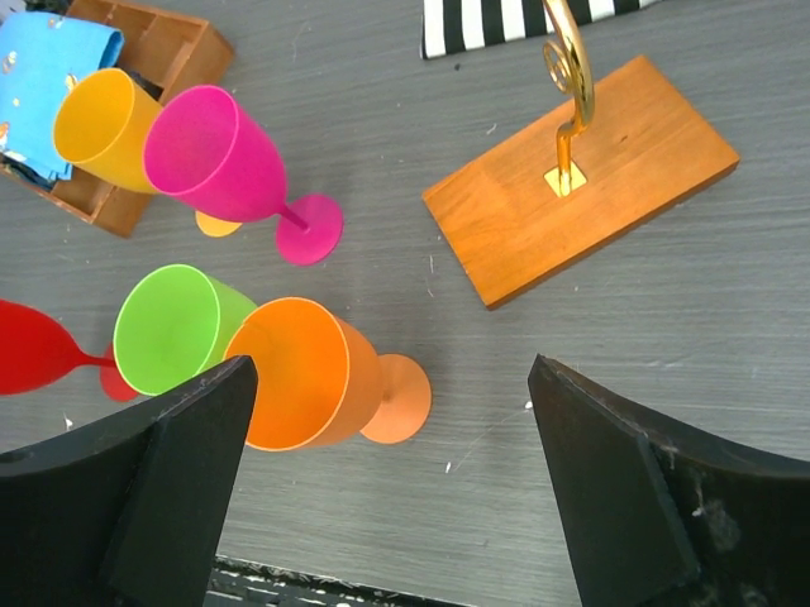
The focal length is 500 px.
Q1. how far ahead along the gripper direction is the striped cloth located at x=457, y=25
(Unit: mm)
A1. 438 millimeters

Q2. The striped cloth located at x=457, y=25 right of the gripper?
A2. Yep

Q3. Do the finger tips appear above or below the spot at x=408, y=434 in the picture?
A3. Above

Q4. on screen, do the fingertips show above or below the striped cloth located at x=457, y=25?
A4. Below

